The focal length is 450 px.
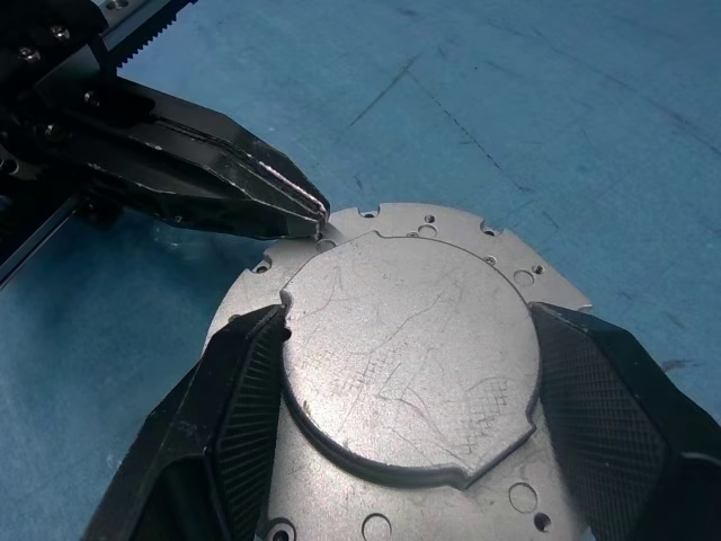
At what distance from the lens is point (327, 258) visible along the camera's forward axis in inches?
4.29

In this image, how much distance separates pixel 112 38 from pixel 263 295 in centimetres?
8.4

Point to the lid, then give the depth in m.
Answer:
(412, 367), 0.092 m

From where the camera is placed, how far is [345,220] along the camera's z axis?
120 millimetres

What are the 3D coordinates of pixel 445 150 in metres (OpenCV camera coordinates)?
(0.038, -0.051, 0.186)

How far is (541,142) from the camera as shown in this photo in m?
0.19

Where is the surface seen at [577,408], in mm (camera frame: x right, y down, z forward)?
(40, 24, 79)

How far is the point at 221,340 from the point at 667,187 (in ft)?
0.59

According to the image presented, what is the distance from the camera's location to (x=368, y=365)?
3.64 inches

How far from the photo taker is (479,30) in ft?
0.76

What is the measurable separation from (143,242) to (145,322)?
3.3 centimetres

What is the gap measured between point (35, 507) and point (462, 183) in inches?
6.81

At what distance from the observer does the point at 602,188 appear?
17.2 centimetres

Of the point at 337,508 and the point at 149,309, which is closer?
the point at 337,508

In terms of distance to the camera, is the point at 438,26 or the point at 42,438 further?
the point at 438,26

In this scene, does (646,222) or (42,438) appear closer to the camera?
(42,438)

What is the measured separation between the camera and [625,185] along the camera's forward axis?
173 mm

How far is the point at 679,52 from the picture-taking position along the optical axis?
21.6 centimetres
